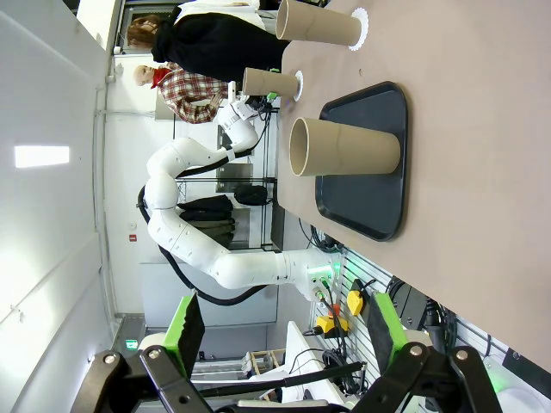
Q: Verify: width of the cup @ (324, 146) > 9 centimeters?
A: No
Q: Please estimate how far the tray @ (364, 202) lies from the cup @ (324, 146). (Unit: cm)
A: About 19.9 centimeters
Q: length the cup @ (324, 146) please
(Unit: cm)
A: About 17.3 centimeters
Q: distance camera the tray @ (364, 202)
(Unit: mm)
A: About 564 millimeters
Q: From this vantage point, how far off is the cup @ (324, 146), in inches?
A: About 16.0 inches
